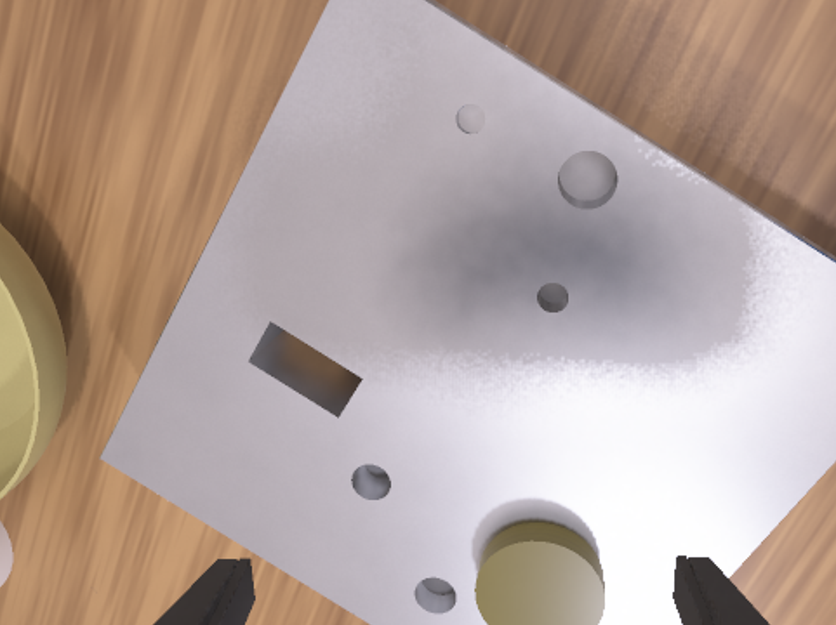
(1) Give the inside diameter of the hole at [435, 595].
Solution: Around 1.4 cm.
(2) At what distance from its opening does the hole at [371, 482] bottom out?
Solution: Around 1.3 cm.
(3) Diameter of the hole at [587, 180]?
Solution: Around 1.6 cm.
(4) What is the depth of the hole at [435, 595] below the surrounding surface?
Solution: Around 0.9 cm.
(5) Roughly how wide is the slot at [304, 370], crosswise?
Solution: Around 1.6 cm.
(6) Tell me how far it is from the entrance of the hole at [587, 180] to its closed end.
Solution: Around 1.3 cm.
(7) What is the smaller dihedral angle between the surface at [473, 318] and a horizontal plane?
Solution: Around 0 deg.
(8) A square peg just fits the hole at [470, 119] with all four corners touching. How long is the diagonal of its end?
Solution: Around 0.8 cm.
